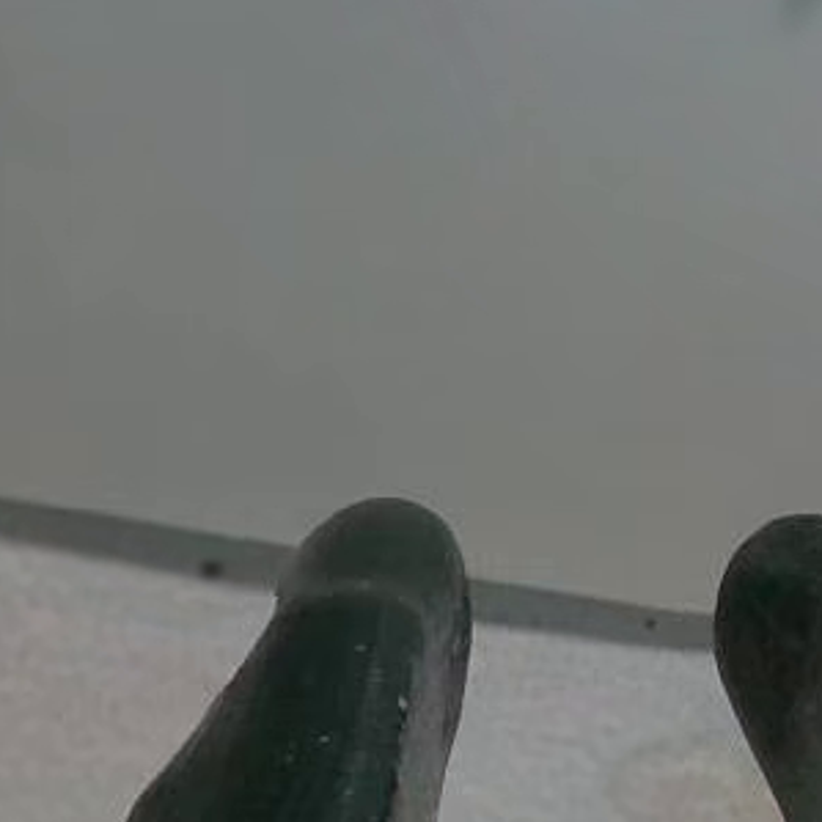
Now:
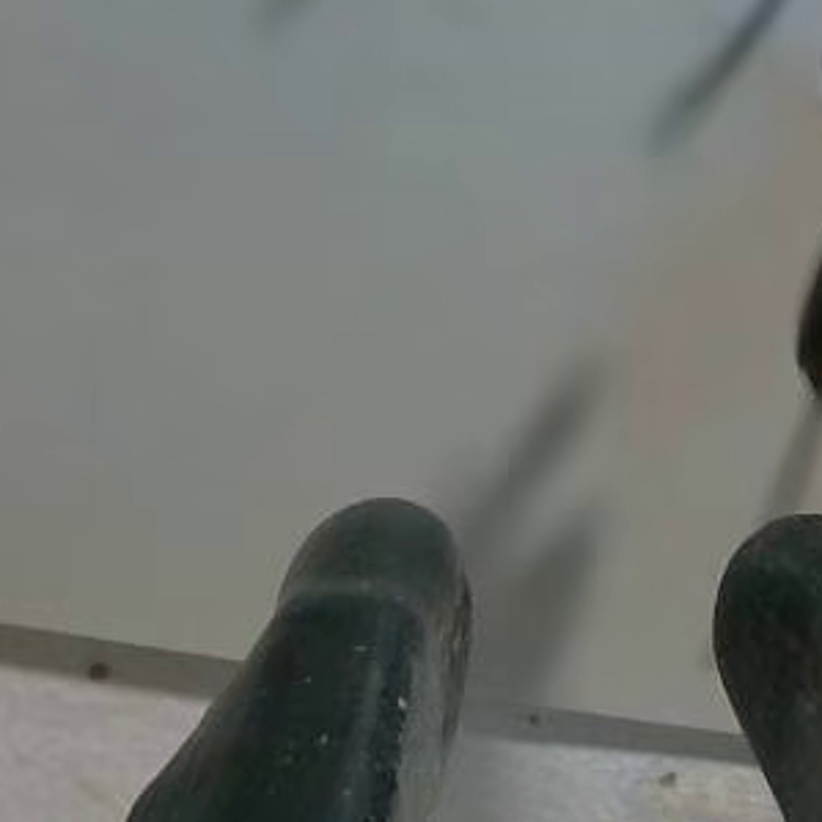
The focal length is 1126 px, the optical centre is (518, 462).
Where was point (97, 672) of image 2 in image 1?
[210, 570]
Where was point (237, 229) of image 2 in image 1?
[357, 103]
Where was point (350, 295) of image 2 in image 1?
[471, 173]
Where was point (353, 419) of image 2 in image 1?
[472, 305]
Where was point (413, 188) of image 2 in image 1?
[537, 58]
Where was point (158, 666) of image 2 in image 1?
[272, 564]
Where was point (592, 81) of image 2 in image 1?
out of view
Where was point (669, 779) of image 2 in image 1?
hidden
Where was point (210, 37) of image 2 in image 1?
out of view
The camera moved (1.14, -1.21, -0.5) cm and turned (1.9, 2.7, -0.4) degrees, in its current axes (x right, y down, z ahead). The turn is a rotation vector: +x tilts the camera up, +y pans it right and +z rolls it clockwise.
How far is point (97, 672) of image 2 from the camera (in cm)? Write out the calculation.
Same point in image 1: (210, 570)
Lens distortion: small
Without the rotation = (210, 570) rotated by (-1.9, -2.7, 0.4) degrees = (150, 607)
Shift in y = 607 - 672 = -65 px
Pixels from centre = 607 - 462 = 145 px
Depth = (focal length · move down - pixels from centre · move ahead) / shift = (1126 · (-1.21) - 145 · (-0.5)) / (-65) = (-1362.46 - (-72.5)) / (-65) = -1289.96 / (-65) = 19.8 cm
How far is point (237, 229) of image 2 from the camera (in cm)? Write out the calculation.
Same point in image 1: (357, 103)
Lens distortion: small
Without the rotation = (357, 103) rotated by (-1.9, -2.7, 0.4) degrees = (307, 140)
Shift in y = 140 - 229 = -89 px
Pixels from centre = 140 - 462 = -322 px
Depth = (focal length · move down - pixels from centre · move ahead) / shift = (1126 · (-1.21) - (-322) · (-0.5)) / (-89) = (-1362.46 - 161) / (-89) = -1523.46 / (-89) = 17.1 cm
